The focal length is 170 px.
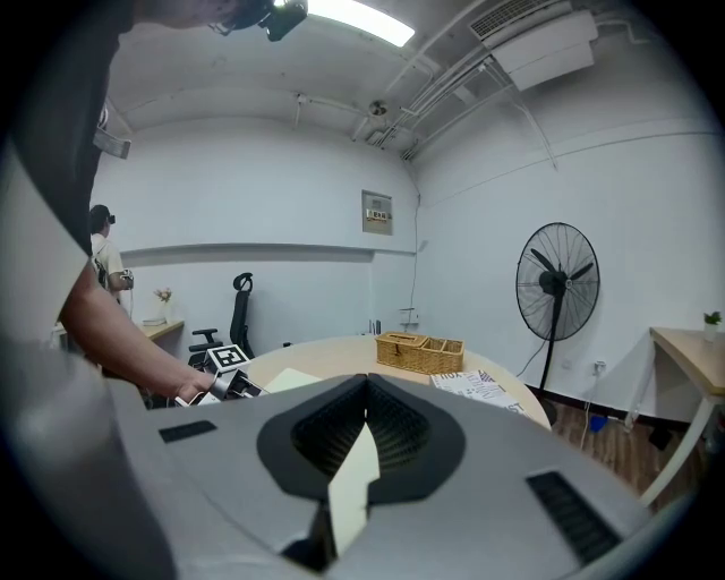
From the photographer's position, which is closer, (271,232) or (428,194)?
(271,232)

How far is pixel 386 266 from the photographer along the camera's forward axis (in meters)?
2.19

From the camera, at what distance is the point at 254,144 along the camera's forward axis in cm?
133.9

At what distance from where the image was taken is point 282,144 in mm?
1476

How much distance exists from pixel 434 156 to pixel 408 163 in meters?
0.45

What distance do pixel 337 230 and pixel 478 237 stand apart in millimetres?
1537

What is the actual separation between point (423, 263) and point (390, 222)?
0.72m

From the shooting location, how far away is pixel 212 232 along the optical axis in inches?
50.14

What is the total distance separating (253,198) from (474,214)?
231.3 cm

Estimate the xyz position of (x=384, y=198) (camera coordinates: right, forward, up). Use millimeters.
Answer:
(268, 2098, 1198)

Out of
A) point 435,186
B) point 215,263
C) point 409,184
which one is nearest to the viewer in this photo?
point 215,263

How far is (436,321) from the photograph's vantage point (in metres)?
2.13

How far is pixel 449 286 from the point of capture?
6.404 ft

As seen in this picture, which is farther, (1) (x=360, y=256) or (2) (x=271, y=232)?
(1) (x=360, y=256)

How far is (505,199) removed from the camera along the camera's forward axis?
1265 millimetres

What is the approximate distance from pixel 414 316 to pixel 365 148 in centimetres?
240.7

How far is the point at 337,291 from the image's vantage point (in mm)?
1991

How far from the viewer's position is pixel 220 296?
4.687 feet

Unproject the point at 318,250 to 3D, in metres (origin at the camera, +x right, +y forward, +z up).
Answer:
(-0.511, 1.869, 0.435)

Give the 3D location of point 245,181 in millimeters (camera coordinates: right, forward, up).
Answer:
(-1206, 1361, 1093)

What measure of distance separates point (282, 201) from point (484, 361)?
2021mm

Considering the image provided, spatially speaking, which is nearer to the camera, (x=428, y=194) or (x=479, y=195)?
(x=479, y=195)

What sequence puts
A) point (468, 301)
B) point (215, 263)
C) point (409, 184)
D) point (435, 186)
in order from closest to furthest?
point (215, 263), point (468, 301), point (435, 186), point (409, 184)
